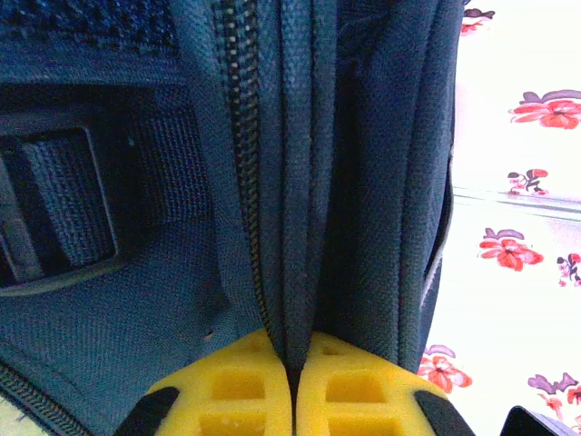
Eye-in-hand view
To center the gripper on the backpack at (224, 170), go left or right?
left
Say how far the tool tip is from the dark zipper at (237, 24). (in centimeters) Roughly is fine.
7
